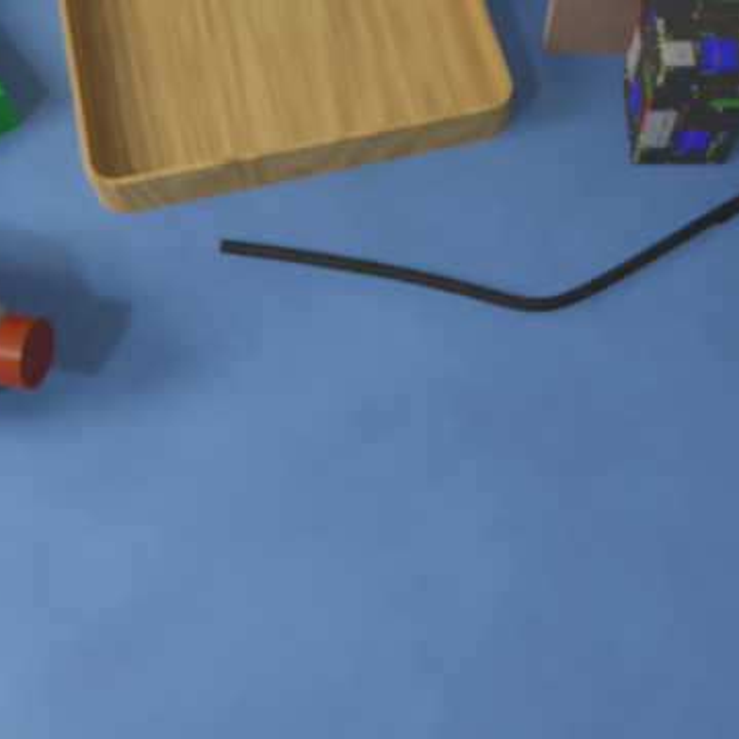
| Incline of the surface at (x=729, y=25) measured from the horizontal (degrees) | 0 |
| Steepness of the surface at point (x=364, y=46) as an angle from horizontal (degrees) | 0 |
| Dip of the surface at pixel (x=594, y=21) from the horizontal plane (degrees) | 79 |
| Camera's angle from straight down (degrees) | 23 |
